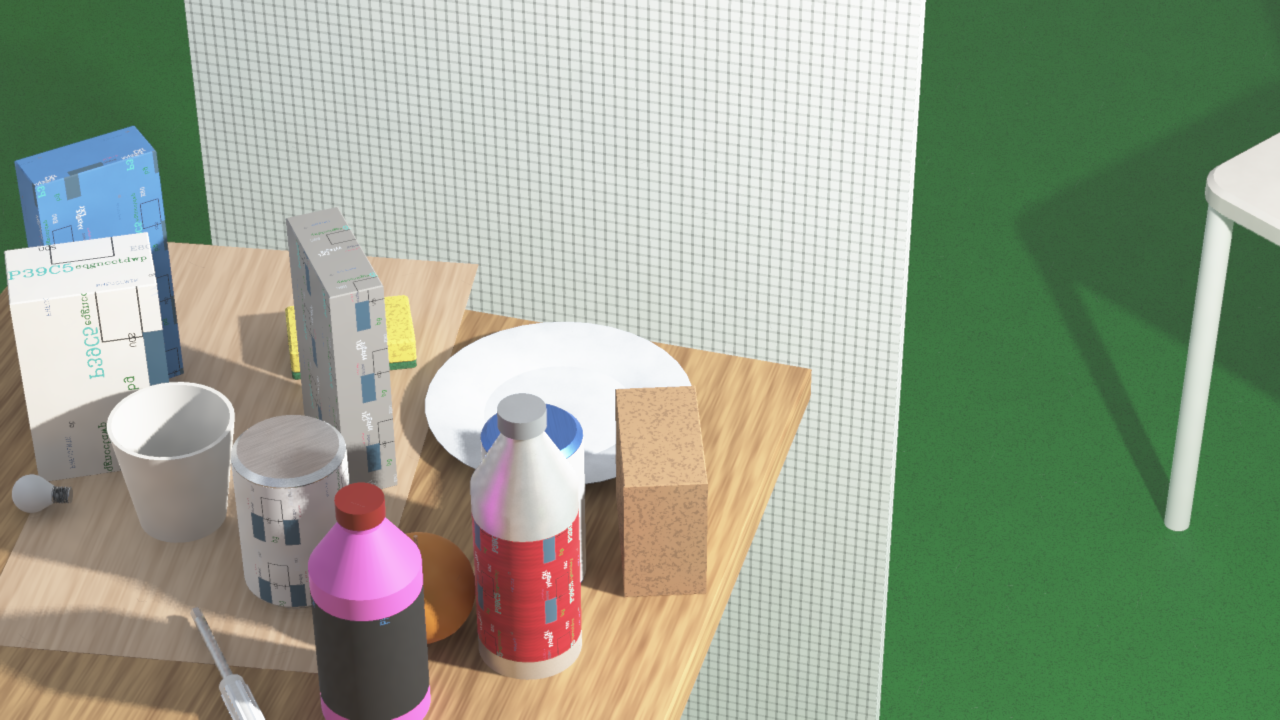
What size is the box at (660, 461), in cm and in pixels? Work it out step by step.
True span ≈ 13.9 cm
Endpoints: (657, 387), (666, 594)
Span in the image = √((666 − 657)² + (594 − 387)²) = 207 px
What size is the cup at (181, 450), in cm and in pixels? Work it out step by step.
True span ≈ 10.7 cm
Endpoints: (158, 385), (210, 533)
Span in the image = √((210 − 158)² + (533 − 385)²) = 157 px
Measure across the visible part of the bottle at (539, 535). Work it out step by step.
True span ≈ 6.6 cm
Endpoints: (473, 538), (579, 534)
Span in the image = √((579 − 473)² + (538 − 534)²) = 106 px
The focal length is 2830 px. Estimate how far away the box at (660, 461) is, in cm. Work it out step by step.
Distance = focal length × true span ÷ span in the image = 2830 × 13.9 ÷ 207 = 190.0 cm
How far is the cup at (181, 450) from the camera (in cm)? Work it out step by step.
Distance = focal length × true span ÷ span in the image = 2830 × 10.7 ÷ 157 = 192.9 cm
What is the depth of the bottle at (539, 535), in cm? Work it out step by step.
Distance = focal length × true span ÷ span in the image = 2830 × 6.6 ÷ 106 = 176.2 cm
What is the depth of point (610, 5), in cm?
229.4
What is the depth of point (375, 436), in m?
1.927
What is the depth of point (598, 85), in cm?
234.2
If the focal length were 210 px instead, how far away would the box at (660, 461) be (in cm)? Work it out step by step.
Distance = focal length × true span ÷ span in the image = 210 × 13.9 ÷ 207 = 14.1 cm
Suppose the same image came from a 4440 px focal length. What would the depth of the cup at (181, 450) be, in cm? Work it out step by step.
Distance = focal length × true span ÷ span in the image = 4440 × 10.7 ÷ 157 = 302.6 cm
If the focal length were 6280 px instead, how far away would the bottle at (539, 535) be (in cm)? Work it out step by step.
Distance = focal length × true span ÷ span in the image = 6280 × 6.6 ÷ 106 = 391.0 cm
